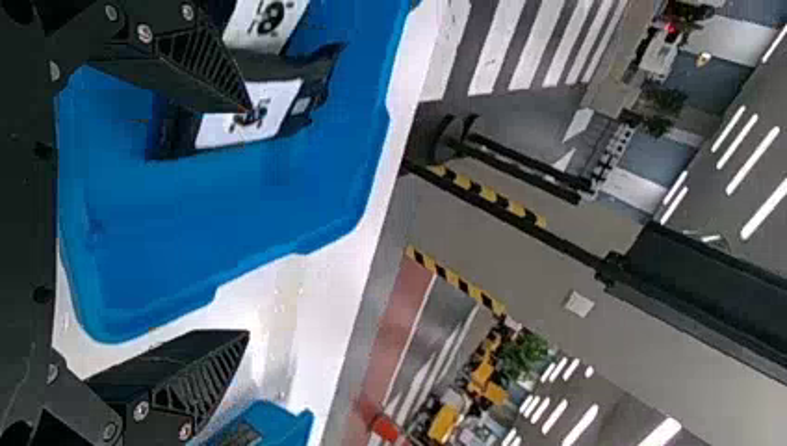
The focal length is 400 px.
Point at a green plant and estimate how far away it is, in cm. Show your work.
Location: (522, 354)
Edges: (515, 340), (530, 370)
Apparent size = √((530 − 515)² + (370 − 340)²) = 34 px
Physical size ≈ 83.0 cm
Distance = focal length × physical size ÷ apparent size = 400 × 83.0 ÷ 34 = 976.5 cm
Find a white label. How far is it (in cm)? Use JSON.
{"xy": [227, 129], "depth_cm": 26.0}
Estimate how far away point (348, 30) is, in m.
0.315
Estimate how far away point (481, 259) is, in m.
2.621
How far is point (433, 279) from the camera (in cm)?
390.7
